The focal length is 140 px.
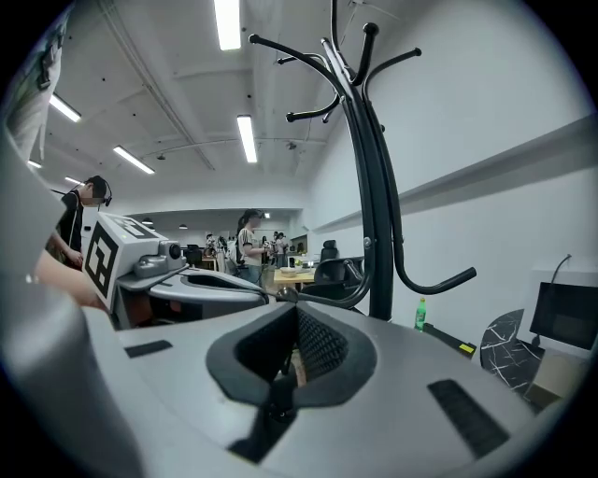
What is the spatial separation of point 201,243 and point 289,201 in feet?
10.534

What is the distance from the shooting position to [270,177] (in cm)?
387.0

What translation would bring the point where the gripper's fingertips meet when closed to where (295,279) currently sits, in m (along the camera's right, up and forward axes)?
(-0.022, -0.444, 1.395)

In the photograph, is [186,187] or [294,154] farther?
[186,187]

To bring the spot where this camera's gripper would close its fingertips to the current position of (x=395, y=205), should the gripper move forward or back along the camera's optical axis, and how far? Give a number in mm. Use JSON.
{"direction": "forward", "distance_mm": 59}

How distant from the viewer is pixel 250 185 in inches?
149.20

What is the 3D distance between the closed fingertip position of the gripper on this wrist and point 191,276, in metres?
0.111

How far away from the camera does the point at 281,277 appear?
61.78 inches

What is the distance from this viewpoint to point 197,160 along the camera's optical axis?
10.316ft

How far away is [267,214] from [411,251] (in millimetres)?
4379

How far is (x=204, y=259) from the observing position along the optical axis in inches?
133.18

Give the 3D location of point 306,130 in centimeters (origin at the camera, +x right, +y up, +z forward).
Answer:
(15.7, 192.1, 224.9)

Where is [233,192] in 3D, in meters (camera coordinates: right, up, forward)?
(-1.857, 1.186, 3.719)

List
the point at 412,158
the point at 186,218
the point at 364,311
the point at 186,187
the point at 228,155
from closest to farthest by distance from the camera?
1. the point at 412,158
2. the point at 364,311
3. the point at 228,155
4. the point at 186,187
5. the point at 186,218

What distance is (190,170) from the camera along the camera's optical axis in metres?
3.406

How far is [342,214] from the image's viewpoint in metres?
2.150

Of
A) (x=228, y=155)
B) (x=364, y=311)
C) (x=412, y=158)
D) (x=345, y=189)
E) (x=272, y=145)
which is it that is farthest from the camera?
(x=228, y=155)

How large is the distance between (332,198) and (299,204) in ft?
5.509

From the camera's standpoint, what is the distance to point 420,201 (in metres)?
0.923

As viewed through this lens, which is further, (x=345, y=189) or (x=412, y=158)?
(x=345, y=189)

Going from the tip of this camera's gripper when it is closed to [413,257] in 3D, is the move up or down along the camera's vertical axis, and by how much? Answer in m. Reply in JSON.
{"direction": "down", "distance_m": 0.142}

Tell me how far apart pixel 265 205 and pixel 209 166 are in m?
2.017

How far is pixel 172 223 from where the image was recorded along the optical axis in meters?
3.911

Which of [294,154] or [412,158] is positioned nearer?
[412,158]

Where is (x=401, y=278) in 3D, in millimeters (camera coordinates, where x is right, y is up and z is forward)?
(137, -59, 159)

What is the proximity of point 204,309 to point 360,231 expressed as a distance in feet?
6.592

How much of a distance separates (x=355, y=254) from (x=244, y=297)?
210.9 centimetres
